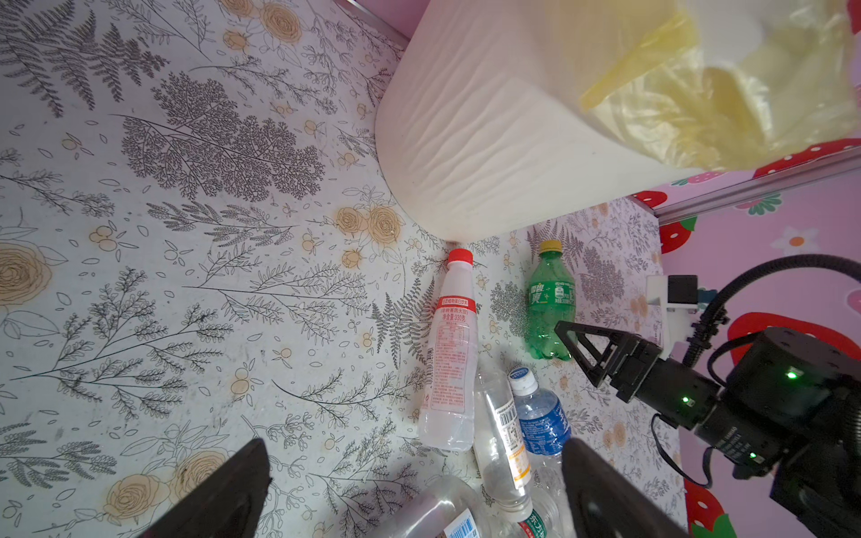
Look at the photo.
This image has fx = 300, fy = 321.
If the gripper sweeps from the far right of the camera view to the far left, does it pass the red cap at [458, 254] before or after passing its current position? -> before
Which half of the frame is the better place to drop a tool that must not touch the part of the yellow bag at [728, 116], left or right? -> left
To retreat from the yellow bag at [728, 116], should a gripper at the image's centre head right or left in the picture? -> left
